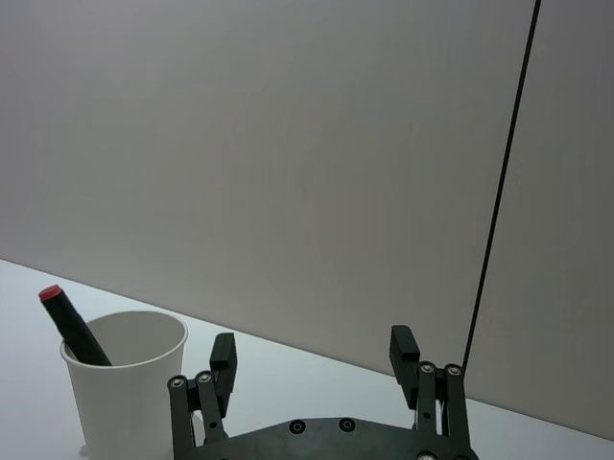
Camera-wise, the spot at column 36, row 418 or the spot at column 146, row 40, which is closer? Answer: spot at column 36, row 418
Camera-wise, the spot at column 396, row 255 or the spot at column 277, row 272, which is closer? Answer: spot at column 396, row 255
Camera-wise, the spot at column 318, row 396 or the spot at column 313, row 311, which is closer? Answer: spot at column 318, row 396
